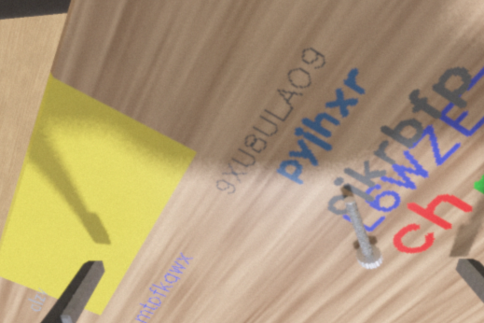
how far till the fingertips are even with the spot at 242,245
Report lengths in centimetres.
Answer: 0.5 centimetres.
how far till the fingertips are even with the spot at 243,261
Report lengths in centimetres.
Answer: 0.6 centimetres.
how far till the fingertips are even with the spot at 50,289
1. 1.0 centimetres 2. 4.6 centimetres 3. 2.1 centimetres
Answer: 1
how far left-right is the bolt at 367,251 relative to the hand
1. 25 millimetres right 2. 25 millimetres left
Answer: 1
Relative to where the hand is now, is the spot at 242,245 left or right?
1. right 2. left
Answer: 2
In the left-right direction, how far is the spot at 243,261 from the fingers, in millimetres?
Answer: 11 millimetres left.
